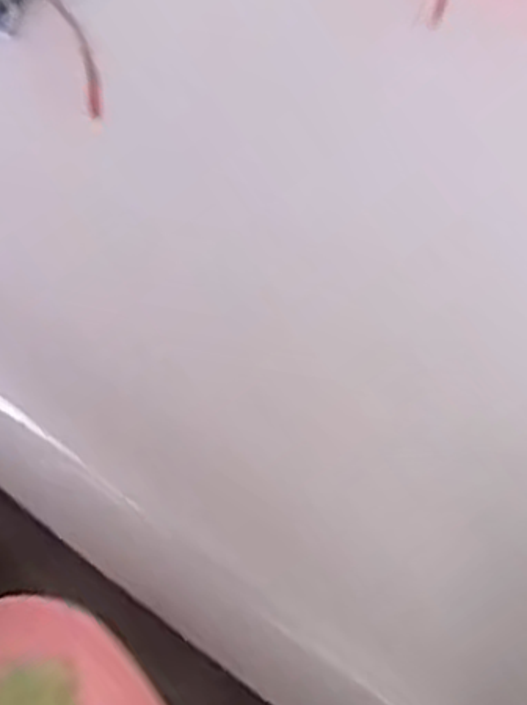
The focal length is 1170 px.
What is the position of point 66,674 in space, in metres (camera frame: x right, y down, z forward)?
(-0.088, 0.144, 0.514)

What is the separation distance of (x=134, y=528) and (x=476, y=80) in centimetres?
30.6

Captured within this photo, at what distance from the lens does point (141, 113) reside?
0.658m

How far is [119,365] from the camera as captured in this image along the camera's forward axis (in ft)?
2.287

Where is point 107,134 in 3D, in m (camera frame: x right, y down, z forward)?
(-0.089, -0.123, 0.664)

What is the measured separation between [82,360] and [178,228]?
0.101m

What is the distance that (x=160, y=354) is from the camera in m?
0.686

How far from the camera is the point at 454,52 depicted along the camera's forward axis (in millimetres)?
632

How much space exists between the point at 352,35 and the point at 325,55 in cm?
1.7

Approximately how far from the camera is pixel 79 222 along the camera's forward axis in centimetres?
68.6

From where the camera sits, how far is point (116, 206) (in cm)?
67.9

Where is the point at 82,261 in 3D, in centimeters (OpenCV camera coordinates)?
(-10.8, -5.4, 69.5)

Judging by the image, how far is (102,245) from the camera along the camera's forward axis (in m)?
0.690

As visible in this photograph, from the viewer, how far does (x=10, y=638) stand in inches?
20.16

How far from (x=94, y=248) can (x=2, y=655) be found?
0.267 metres

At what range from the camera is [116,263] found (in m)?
0.690
